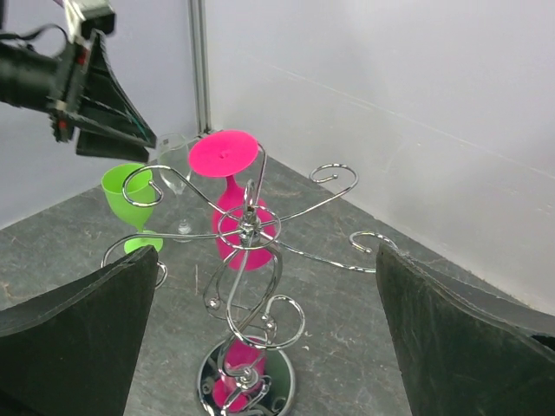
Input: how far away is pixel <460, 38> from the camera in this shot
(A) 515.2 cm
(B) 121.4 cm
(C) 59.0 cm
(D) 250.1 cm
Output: C
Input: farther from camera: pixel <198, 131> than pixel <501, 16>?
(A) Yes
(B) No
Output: A
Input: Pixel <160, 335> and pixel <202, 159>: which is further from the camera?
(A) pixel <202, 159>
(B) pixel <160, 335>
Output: B
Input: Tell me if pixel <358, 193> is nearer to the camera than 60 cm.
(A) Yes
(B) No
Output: B
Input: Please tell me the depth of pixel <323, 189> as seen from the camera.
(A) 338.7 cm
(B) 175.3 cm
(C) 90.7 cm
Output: C
